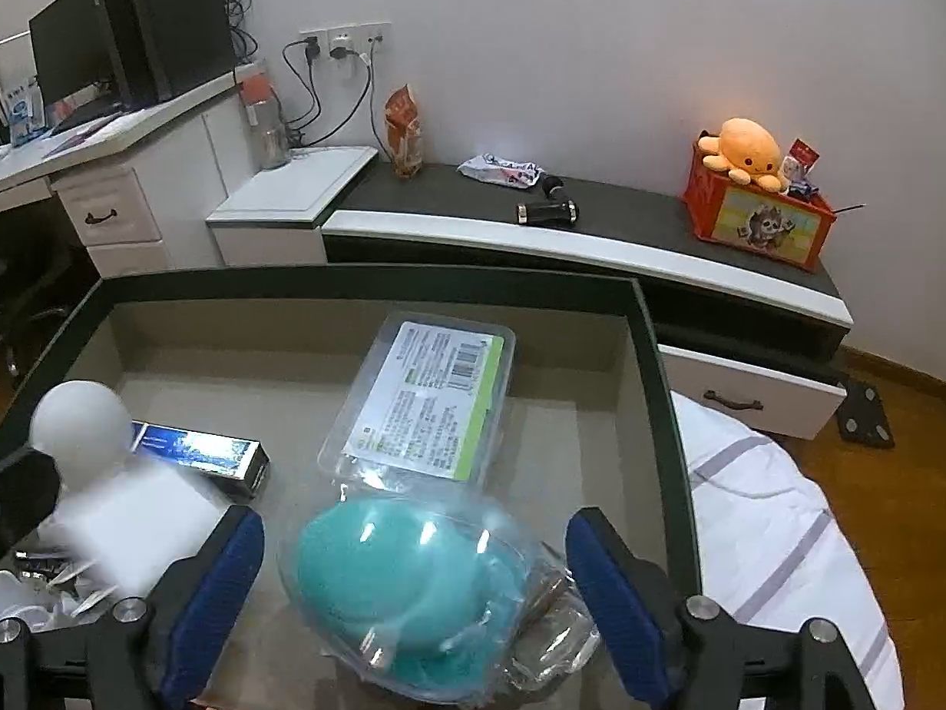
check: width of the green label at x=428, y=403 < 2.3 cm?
No.
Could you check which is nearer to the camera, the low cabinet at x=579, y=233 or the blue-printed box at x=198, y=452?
The blue-printed box.
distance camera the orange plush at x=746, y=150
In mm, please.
672 mm.
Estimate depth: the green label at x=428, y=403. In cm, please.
17.6 cm.
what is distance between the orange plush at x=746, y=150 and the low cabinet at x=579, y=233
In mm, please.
414 mm.
